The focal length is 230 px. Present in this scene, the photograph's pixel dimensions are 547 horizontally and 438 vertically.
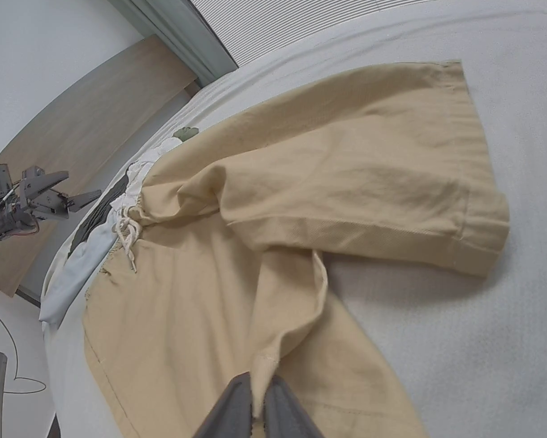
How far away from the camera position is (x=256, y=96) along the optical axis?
1.644 ft

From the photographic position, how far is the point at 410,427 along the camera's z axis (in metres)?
0.056

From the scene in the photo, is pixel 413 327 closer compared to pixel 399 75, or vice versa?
pixel 413 327

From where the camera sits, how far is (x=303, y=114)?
0.786ft

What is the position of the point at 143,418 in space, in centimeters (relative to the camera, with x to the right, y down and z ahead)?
(-9.2, 13.9, 11.2)

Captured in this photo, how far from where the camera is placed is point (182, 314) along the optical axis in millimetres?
161

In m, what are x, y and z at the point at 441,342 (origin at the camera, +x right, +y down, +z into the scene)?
(0.074, 0.050, 0.079)

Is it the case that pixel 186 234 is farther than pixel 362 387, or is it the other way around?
pixel 186 234

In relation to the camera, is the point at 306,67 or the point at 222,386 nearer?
the point at 222,386

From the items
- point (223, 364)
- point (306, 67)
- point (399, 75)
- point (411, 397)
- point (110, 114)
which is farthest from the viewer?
point (110, 114)

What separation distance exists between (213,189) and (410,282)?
15.7 centimetres

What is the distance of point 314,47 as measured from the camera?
0.590m

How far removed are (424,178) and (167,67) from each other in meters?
1.539

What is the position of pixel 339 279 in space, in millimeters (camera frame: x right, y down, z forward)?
(36, 32, 123)

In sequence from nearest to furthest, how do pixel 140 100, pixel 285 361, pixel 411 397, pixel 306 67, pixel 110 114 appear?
pixel 411 397
pixel 285 361
pixel 306 67
pixel 110 114
pixel 140 100

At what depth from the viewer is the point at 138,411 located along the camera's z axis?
0.118 m

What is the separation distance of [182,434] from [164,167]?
294mm

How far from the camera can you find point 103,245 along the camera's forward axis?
426 mm

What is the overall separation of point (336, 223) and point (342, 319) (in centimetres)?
4.5

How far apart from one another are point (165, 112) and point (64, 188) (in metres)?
0.706

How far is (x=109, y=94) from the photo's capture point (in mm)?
929

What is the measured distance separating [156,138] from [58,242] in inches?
24.55

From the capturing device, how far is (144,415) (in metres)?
0.114
